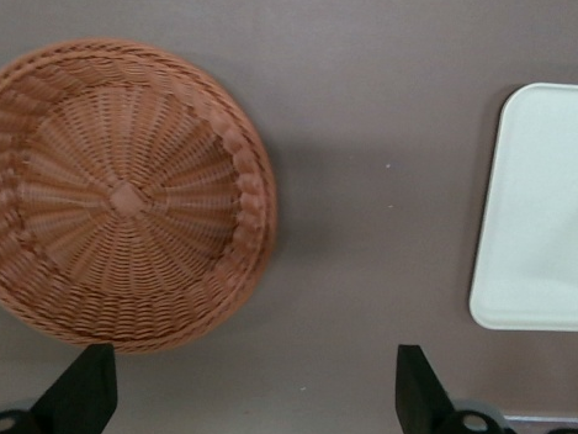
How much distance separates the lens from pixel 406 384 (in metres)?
0.14

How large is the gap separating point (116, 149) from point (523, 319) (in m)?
0.47

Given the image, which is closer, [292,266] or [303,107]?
[303,107]

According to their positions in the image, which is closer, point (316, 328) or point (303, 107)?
point (303, 107)

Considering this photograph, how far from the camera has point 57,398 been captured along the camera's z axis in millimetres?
118

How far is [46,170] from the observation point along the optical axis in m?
0.47

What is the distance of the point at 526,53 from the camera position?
0.45 metres

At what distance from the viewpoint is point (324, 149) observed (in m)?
0.47

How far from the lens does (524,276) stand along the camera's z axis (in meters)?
0.52

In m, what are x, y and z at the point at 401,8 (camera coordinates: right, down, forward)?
(0.104, -0.195, 0.435)

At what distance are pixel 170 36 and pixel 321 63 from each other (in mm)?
142

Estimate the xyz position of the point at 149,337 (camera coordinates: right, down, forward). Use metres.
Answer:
(-0.136, 0.117, 0.475)

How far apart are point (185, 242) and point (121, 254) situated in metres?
0.07

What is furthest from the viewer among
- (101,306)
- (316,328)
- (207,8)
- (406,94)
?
(316,328)

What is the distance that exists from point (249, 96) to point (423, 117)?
172 mm

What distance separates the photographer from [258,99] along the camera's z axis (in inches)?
17.98

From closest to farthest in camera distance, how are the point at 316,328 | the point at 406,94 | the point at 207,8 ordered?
the point at 207,8, the point at 406,94, the point at 316,328

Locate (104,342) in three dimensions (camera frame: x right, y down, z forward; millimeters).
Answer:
(-178, 120, 466)

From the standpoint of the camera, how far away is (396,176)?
48.5 cm

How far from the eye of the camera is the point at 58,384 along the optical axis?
0.410ft

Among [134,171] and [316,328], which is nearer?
[134,171]

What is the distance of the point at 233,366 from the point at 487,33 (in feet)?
1.44

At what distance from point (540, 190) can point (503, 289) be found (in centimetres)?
11.5
